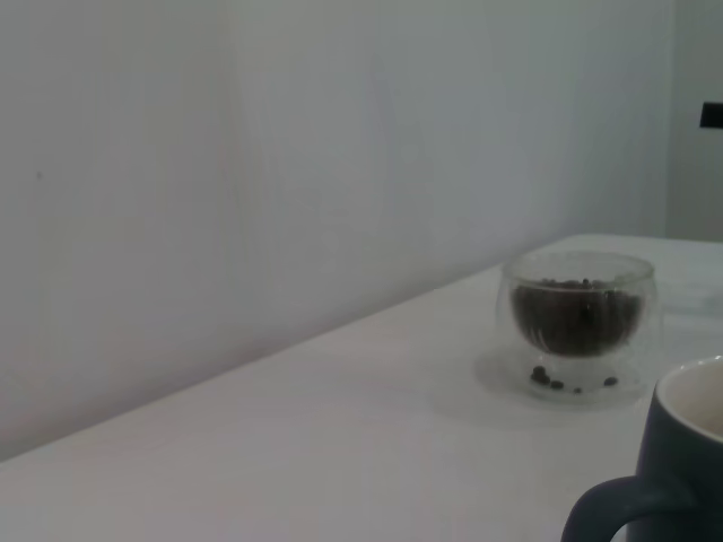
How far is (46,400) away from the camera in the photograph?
41.9 centimetres

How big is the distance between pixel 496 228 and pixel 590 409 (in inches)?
14.79

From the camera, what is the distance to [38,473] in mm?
371

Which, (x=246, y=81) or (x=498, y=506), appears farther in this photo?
(x=246, y=81)

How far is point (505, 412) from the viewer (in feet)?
1.32

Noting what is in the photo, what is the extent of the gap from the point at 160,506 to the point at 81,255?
167 millimetres

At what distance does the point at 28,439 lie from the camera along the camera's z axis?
413 millimetres

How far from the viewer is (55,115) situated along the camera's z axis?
39.4 cm

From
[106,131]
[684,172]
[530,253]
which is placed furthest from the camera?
[684,172]

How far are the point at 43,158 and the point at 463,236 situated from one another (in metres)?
0.43

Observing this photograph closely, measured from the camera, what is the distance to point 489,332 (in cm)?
53.4

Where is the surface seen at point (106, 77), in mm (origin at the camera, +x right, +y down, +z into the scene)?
(-147, -117, 412)

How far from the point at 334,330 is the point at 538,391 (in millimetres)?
194

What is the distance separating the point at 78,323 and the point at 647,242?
0.63 meters

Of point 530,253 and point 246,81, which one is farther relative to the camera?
point 530,253

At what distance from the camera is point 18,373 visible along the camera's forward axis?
15.91 inches

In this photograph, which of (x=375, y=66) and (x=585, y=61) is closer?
(x=375, y=66)

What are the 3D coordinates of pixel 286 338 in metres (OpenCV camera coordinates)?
(-0.054, 0.052, 0.553)

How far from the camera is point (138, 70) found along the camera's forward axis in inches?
16.76

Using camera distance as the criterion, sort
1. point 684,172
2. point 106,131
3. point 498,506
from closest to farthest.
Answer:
point 498,506
point 106,131
point 684,172

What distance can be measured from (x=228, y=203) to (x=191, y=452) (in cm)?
18.4

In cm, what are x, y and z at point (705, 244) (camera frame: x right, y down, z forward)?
(38.4, -3.2, 76.0)

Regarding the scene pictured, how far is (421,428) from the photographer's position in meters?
0.39
